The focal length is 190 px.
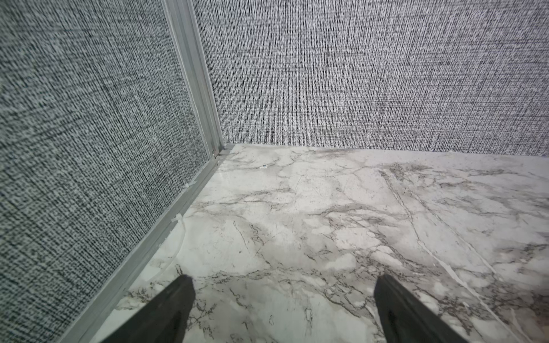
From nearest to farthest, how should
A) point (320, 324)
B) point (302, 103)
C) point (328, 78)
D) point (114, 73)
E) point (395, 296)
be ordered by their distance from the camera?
point (395, 296), point (320, 324), point (114, 73), point (328, 78), point (302, 103)

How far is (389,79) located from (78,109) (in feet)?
1.649

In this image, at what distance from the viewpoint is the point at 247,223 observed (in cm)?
27.7

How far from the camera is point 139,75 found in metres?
0.302

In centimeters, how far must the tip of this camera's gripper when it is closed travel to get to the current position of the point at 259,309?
12.7

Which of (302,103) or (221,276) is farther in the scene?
(302,103)

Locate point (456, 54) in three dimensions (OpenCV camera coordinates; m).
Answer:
(0.323, -0.206, 0.348)

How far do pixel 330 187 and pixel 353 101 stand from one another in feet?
0.669

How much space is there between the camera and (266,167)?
1.270 feet

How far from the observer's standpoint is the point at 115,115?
27.4 cm

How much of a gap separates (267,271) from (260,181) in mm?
160

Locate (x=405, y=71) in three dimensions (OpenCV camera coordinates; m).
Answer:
(0.246, -0.189, 0.376)

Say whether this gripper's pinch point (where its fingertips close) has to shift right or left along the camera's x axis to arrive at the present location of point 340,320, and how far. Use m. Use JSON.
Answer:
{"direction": "right", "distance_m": 0.059}

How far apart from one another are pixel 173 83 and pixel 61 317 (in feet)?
1.152

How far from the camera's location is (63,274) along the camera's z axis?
22.3cm

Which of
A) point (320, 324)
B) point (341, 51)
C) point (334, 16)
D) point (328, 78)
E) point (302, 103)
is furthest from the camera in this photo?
point (302, 103)

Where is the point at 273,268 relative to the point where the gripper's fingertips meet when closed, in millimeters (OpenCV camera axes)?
(-7, 53, 129)

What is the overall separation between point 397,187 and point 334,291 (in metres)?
0.205

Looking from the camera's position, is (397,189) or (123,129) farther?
(397,189)

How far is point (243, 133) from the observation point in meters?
0.492

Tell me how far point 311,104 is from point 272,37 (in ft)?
0.485

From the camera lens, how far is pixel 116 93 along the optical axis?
0.273 metres

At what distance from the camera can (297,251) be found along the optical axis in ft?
0.788

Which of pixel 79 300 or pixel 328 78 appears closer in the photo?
pixel 79 300

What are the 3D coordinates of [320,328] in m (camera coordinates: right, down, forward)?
(0.038, 0.135, 0.180)

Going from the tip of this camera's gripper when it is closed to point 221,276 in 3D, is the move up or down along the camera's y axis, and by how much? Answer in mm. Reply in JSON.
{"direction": "down", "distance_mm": 60}

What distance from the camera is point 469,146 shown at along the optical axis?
41.2 cm
